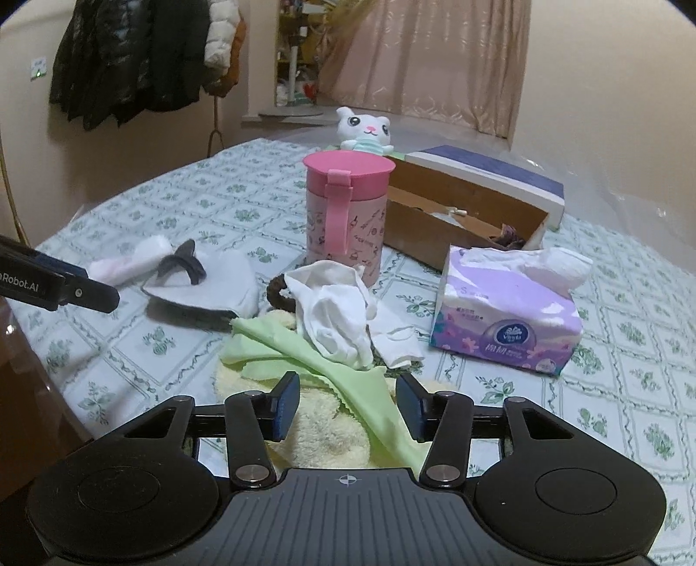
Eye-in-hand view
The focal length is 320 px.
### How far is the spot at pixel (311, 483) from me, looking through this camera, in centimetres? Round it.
5 centimetres

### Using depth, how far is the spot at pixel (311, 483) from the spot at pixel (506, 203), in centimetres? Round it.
55 centimetres

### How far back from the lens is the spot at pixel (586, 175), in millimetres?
1083 millimetres

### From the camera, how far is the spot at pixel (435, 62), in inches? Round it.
66 inches

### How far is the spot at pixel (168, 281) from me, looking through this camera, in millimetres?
301 millimetres

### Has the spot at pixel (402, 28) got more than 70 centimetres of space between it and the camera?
yes

